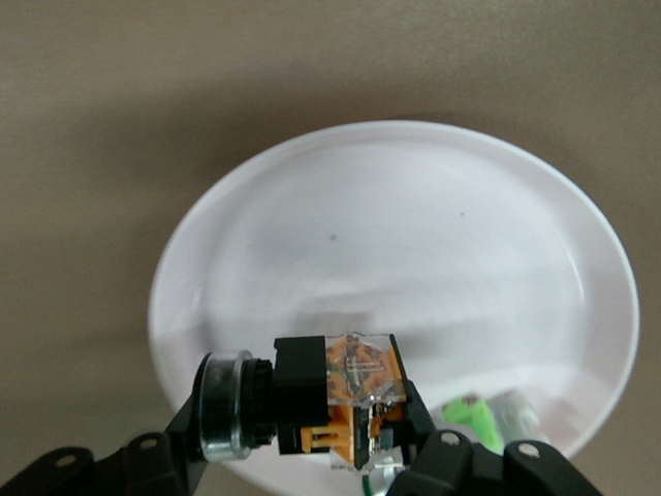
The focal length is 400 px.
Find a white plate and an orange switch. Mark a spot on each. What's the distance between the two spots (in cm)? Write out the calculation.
White plate: at (412, 269), depth ~ 16.0 cm
Orange switch: at (332, 399), depth ~ 11.7 cm
Offset across the image ~ 4.8 cm
Depth offset = 16.0 - 11.7 = 4.3 cm
Straight-line distance = sqrt(offset across the image**2 + depth offset**2) = sqrt(4.8**2 + 4.3**2) = 6.4 cm
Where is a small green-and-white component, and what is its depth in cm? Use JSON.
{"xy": [484, 417], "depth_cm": 17.3}
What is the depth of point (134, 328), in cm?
18.6
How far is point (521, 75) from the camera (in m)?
0.131
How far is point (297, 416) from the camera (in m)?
0.119
